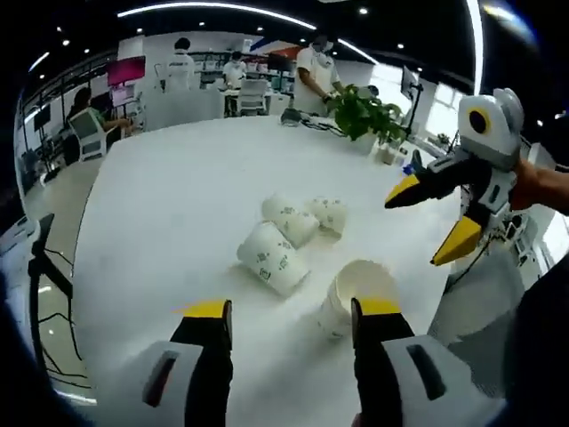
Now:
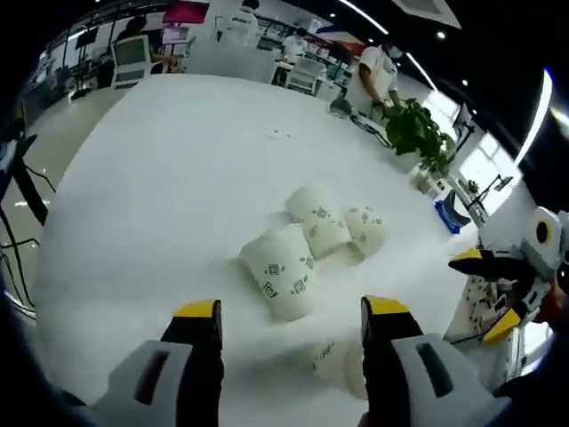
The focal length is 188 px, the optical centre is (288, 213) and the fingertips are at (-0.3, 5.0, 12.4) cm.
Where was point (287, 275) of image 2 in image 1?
[272, 258]
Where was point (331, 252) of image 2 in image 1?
[308, 238]
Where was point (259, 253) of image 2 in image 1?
[248, 250]
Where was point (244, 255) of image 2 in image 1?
[241, 259]
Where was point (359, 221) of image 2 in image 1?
[322, 207]
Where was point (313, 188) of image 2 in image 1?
[277, 195]
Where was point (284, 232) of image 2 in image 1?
[260, 229]
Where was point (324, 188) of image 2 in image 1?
[285, 191]
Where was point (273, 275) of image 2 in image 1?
[263, 261]
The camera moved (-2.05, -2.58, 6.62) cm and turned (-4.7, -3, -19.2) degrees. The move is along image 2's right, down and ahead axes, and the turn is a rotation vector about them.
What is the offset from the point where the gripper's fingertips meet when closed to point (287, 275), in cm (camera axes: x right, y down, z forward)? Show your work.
In image 1: (272, 258)
Lens distortion: small
Without the rotation = (272, 258) rotated by (4.7, 3, 19.2) degrees = (271, 236)
Parallax in y = 236 − 275 = -39 px
Pixels from centre = 236 − 213 = 23 px
Depth = (focal length × move down − pixels from centre × move ahead) ÷ parallax = (188 × (-2.58) − 23 × 6.62) ÷ (-39) = (-485.04 − 152.26) ÷ (-39) = -637.3 ÷ (-39) = 16.3 cm
Right of the camera ≈ -0.1 cm
Down from the camera ≈ 5.6 cm
Offset = (right, down, depth) − fingertips = (-0.1, 5.6, 16.3) − (-0.3, 5.0, 12.4) = (0.2, 0.6, 3.9) cm
Between the fingers? no
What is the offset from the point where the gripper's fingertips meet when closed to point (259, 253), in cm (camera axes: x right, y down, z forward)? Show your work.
In image 1: (248, 250)
Lens distortion: small
Without the rotation = (248, 250) rotated by (4.7, 3, 19.2) degrees = (251, 221)
Parallax in y = 221 − 253 = -32 px
Pixels from centre = 221 − 213 = 8 px
Depth = (focal length × move down − pixels from centre × move ahead) ÷ parallax = (188 × (-2.58) − 8 × 6.62) ÷ (-32) = (-485.04 − 52.96) ÷ (-32) = -538 ÷ (-32) = 16.8 cm
Right of the camera ≈ -2.7 cm
Down from the camera ≈ 3.7 cm
Offset = (right, down, depth) − fingertips = (-2.7, 3.7, 16.8) − (-0.3, 5.0, 12.4) = (-2.4, -1.3, 4.4) cm
Between the fingers? no
